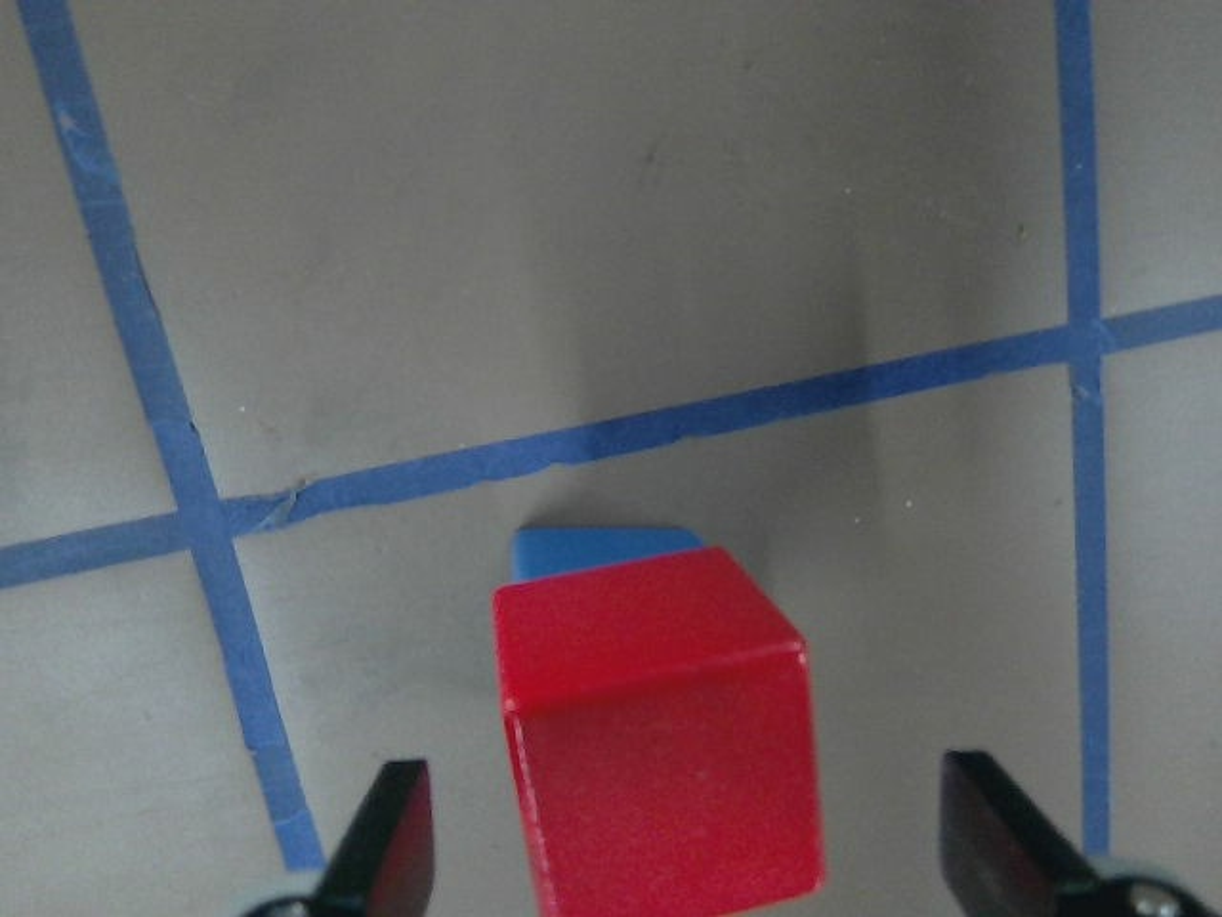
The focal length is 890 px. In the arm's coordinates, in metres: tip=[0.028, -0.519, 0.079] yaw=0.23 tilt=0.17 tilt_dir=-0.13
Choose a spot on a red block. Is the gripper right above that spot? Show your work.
Red block: pixel (655, 682)
Going straight down, the gripper lands at: (680, 778)
Error right in the image ≈ -0.007 m
Error up in the image ≈ 0.026 m
Image right, in the arm's axes = (cos(yaw), sin(yaw)) = (cos(0.23), sin(0.23)) = (0.974, 0.228)
Image up, in the arm's axes = (-sin(yaw), cos(yaw)) = (-0.228, 0.974)
Move = error right × image right + error up × image up = -0.007 × (0.974, 0.228) + 0.026 × (-0.228, 0.974) = (-0.013, 0.024) m
Target = tip + move = (0.028, -0.519) + (-0.013, 0.024) = (0.015, -0.495) m
Distance to move = √((-0.013)² + 0.024²) = 0.027 m
Lined up (within 0.02 m)? 0.027 ≥ 0.02, so no
